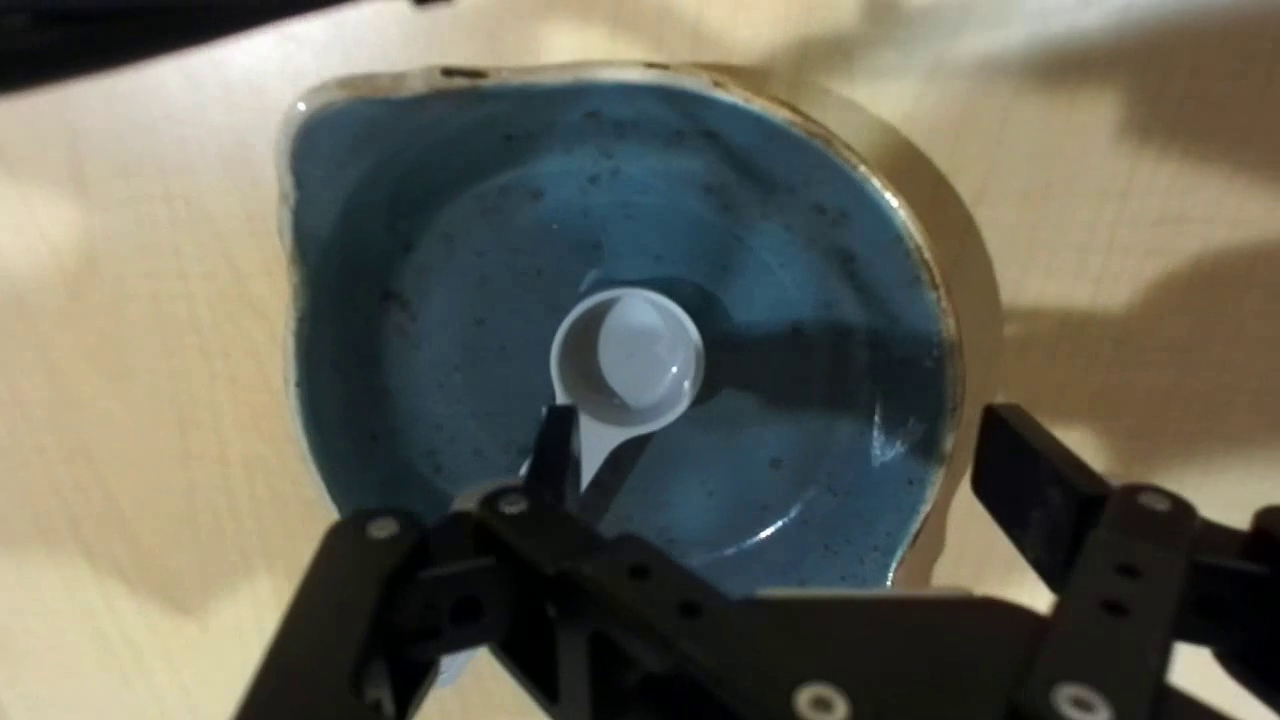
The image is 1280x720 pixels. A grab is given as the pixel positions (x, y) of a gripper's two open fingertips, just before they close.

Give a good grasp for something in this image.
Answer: [[525, 326], [739, 368]]

